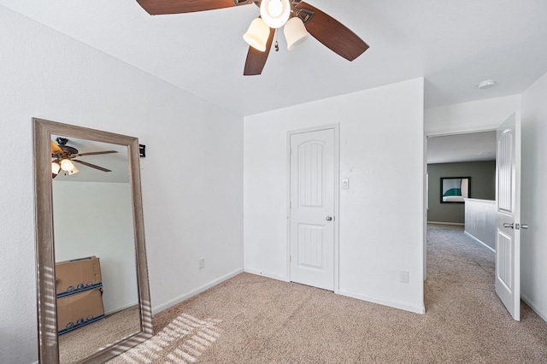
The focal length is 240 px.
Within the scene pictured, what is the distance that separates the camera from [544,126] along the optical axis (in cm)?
236

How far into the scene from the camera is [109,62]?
6.79 ft

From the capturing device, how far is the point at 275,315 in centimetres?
241

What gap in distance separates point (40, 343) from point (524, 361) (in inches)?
133

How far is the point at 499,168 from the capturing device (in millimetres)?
2846

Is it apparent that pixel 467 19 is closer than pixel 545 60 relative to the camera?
Yes

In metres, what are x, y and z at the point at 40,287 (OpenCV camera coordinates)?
(-1.52, 0.69, 1.56)

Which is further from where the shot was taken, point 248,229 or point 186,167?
point 248,229

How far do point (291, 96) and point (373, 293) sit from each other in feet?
8.23

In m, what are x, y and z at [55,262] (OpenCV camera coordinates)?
(-1.51, 0.56, 1.65)

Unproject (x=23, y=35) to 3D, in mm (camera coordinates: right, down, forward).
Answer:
(-1684, -987, 1604)

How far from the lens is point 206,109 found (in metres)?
3.05

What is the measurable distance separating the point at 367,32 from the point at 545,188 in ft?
7.69

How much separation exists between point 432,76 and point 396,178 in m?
1.08

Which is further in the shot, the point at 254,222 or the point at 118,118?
the point at 254,222

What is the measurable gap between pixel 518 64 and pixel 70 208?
397 centimetres

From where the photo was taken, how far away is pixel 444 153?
22.1 feet

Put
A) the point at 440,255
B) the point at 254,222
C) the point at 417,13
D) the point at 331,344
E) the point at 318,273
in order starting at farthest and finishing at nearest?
1. the point at 440,255
2. the point at 254,222
3. the point at 318,273
4. the point at 331,344
5. the point at 417,13

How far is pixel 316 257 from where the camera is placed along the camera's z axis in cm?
309

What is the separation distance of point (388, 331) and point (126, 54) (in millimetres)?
3348

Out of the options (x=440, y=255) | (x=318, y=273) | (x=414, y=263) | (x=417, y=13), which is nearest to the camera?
(x=417, y=13)

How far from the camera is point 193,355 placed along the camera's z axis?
6.10 ft

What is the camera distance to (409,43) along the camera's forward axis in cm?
186
